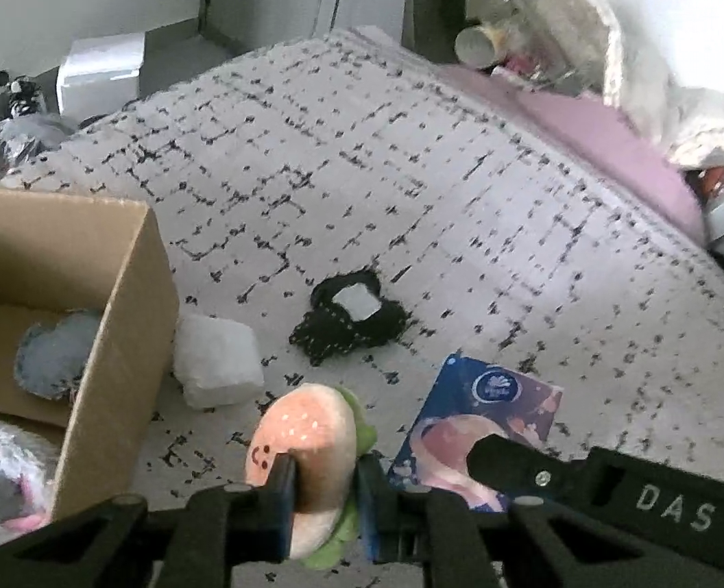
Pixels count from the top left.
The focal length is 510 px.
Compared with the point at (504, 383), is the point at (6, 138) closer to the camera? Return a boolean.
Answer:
false
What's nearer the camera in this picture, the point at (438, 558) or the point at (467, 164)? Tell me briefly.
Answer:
The point at (438, 558), by the look of it.
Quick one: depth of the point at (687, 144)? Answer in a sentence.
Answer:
It's about 550 mm away.
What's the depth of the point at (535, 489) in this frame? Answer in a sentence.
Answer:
I'd estimate 131 mm.
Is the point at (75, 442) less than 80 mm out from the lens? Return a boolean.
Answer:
false
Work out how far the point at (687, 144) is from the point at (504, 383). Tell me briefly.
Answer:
About 569 mm apart.
